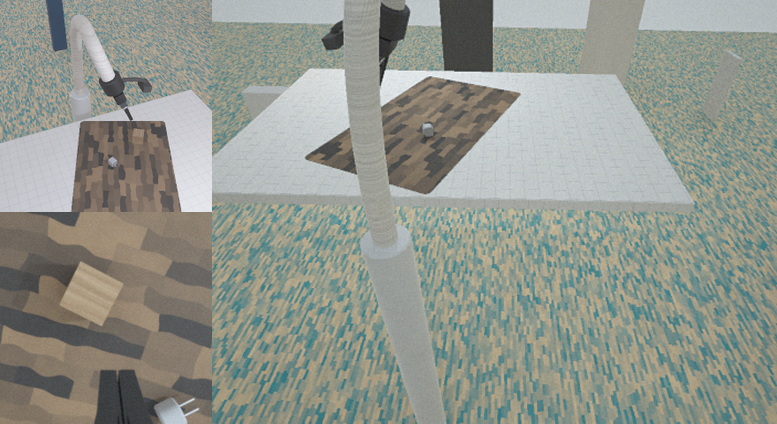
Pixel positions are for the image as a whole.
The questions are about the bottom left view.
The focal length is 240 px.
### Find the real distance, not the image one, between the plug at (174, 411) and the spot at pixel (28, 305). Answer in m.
0.184 metres

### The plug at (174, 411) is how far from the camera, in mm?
248 millimetres

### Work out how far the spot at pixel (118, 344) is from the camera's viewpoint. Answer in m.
0.259 metres

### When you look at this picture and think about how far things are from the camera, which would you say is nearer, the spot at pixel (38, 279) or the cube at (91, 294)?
The cube at (91, 294)

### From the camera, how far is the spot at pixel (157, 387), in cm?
27.1 centimetres

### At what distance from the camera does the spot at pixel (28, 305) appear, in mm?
243 millimetres

